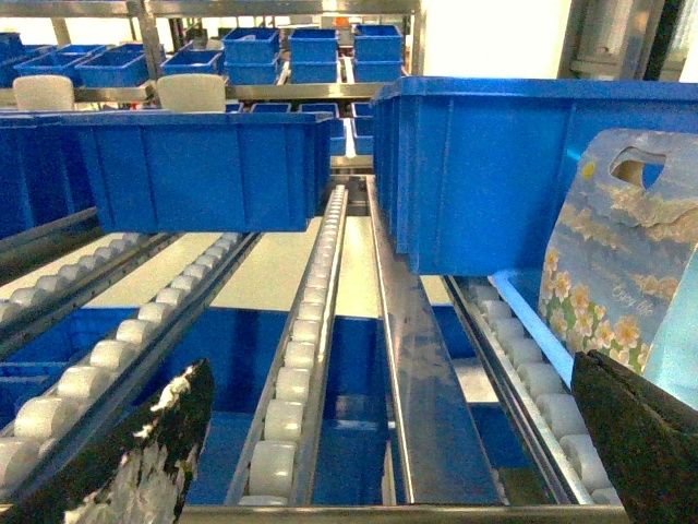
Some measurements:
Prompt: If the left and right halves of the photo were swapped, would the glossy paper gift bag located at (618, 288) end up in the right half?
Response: no

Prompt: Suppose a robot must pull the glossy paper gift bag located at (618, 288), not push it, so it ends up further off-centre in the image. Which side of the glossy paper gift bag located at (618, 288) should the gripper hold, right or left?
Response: right

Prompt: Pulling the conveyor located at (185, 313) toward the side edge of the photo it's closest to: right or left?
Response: left

